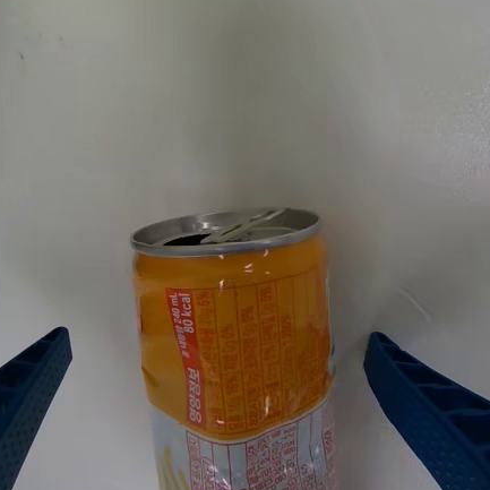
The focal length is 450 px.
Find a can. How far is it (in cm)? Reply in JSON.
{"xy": [238, 353], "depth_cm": 9.9}
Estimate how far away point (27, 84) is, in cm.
17.3
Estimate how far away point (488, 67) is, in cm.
11.5
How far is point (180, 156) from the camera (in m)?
0.153
